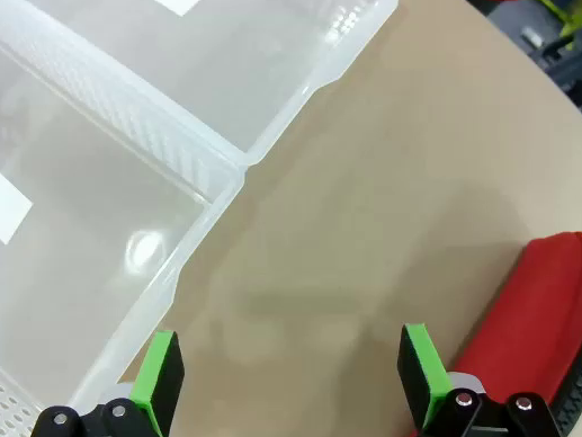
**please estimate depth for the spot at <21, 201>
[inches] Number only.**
9.3

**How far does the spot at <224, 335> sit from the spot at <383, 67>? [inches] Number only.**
9.0

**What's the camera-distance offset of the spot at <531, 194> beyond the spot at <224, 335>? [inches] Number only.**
2.2

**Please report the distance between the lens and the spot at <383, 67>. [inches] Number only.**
11.7

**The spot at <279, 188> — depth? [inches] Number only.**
10.6

